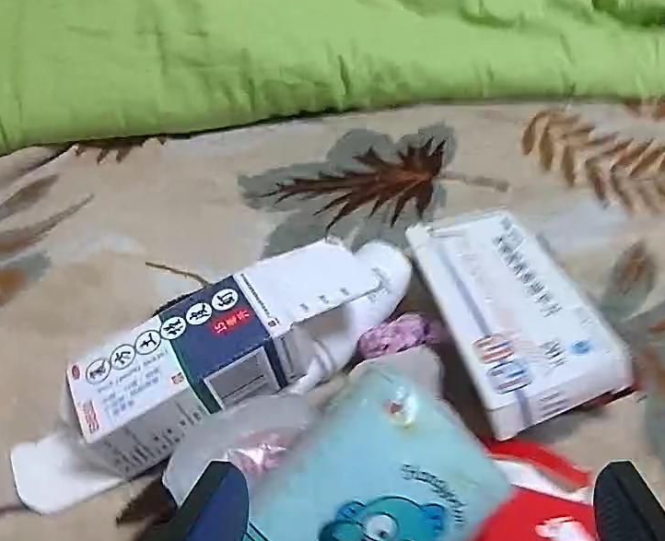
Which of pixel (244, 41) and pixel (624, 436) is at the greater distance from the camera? My answer is pixel (244, 41).
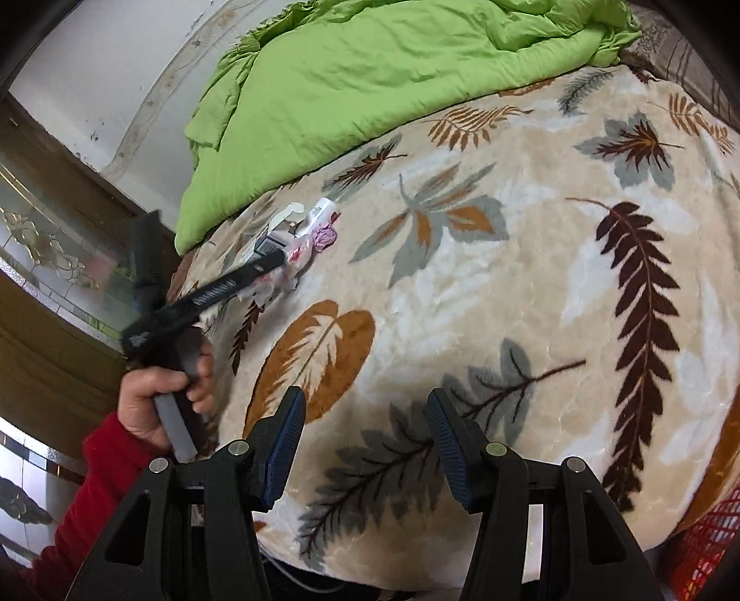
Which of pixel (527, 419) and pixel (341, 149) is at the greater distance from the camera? My answer is pixel (341, 149).
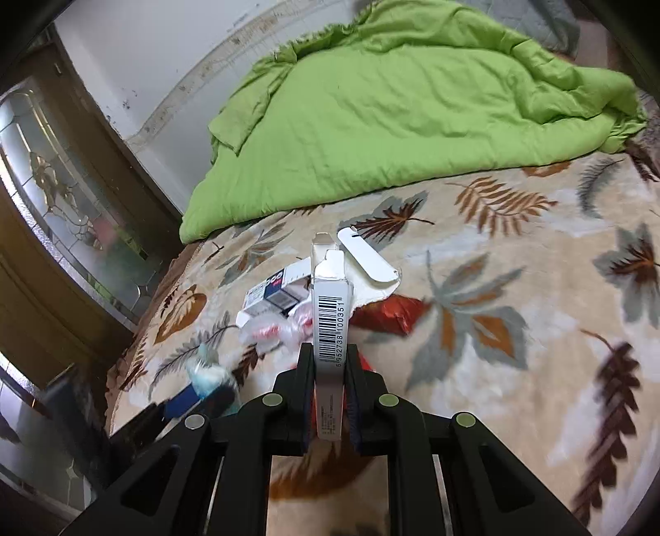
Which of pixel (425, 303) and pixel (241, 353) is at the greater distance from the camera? My answer is pixel (241, 353).
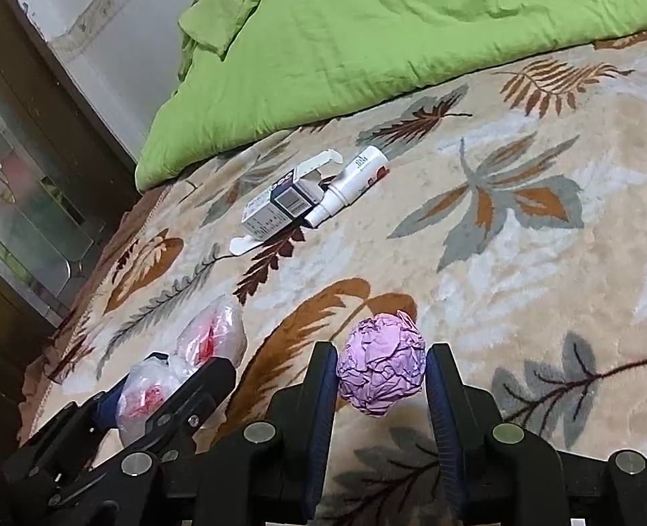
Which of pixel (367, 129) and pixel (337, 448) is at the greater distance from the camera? My answer is pixel (367, 129).
